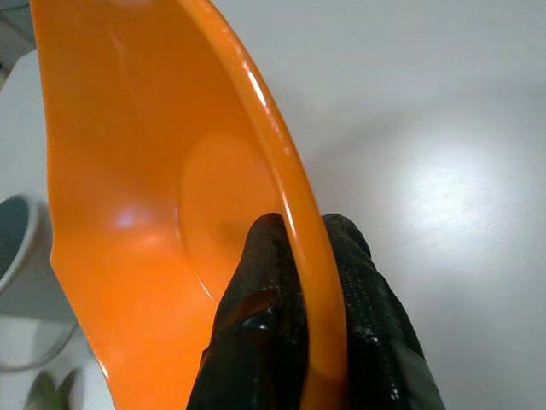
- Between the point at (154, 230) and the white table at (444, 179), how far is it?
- Approximately 169 mm.
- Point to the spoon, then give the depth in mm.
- Not in the image.
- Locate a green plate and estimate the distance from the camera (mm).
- Not visible.
